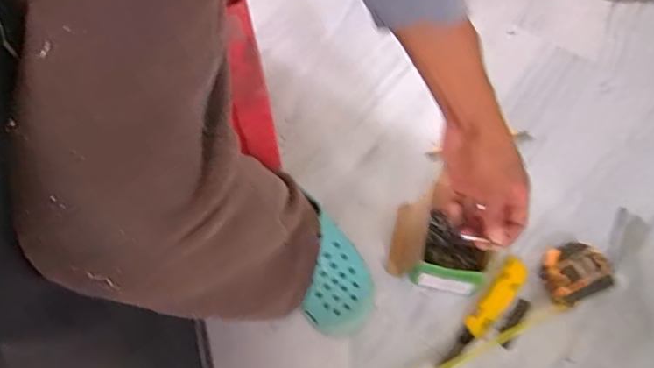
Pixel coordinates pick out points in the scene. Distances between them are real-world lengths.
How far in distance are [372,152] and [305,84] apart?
17.6cm

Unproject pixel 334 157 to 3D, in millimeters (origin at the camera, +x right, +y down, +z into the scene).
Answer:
(12, -45, 812)

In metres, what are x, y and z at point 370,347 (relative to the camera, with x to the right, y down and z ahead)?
(0.060, 0.222, 0.681)

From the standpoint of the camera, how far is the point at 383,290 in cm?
72.0

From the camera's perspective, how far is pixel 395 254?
2.407ft

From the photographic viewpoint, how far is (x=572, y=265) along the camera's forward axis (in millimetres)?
690

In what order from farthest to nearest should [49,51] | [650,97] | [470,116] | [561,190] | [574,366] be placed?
[650,97]
[561,190]
[574,366]
[470,116]
[49,51]

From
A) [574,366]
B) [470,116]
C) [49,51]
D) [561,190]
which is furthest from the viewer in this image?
[561,190]

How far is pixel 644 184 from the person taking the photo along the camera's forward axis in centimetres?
78.8

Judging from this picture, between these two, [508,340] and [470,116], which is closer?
[470,116]

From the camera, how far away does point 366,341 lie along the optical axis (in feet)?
2.246

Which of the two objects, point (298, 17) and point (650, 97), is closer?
point (650, 97)

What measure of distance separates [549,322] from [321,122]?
45.8 centimetres

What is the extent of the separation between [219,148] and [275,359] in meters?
0.409

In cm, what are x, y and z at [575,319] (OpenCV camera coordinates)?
(34.8, 18.8, 69.1)

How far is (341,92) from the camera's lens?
0.851m

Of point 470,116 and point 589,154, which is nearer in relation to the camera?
point 470,116

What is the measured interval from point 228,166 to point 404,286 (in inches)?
17.55

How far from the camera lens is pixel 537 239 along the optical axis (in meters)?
0.736

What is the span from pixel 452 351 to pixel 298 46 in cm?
69.7

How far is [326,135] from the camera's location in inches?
32.38

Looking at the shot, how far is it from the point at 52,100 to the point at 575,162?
2.569 feet

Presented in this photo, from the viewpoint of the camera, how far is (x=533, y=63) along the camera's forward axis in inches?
36.12
